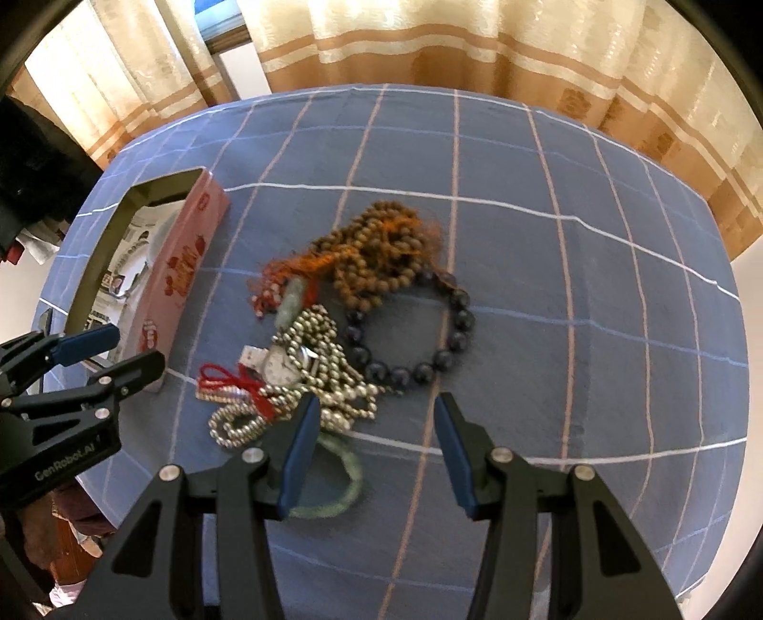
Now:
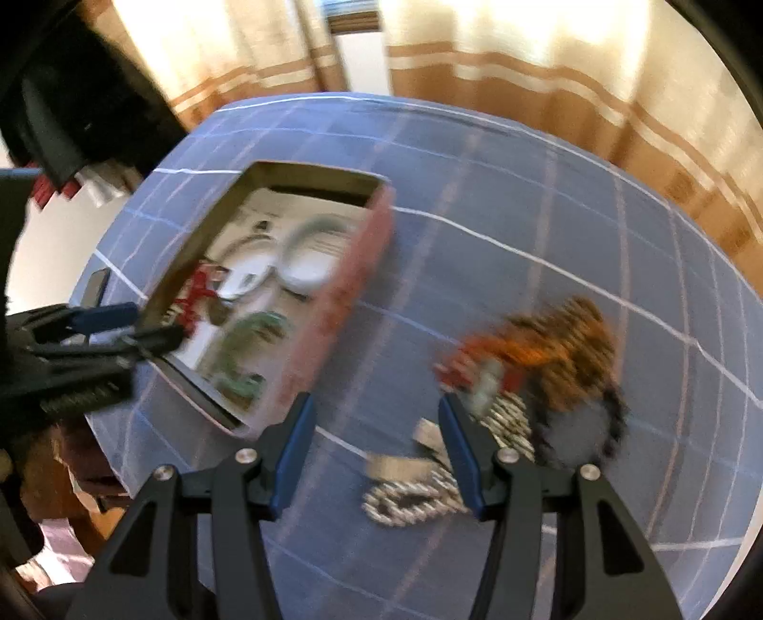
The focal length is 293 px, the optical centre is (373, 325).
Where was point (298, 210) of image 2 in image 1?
[165, 215]
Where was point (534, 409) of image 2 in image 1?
[343, 315]
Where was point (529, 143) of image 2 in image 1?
[357, 97]
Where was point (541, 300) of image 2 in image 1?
[343, 218]
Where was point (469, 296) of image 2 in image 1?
[279, 236]
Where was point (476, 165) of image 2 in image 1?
[301, 132]
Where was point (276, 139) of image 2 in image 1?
[157, 164]
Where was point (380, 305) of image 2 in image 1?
[215, 265]
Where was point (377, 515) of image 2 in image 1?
[220, 439]
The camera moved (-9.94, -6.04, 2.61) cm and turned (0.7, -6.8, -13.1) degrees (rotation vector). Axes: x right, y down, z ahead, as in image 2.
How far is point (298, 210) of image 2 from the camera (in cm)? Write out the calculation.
In image 1: (165, 215)
Lens distortion: too large to triangulate
Estimated depth ≈ 25.1 cm
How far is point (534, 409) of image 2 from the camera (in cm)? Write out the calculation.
In image 1: (343, 315)
Lens distortion: too large to triangulate
Estimated depth ≈ 16.2 cm
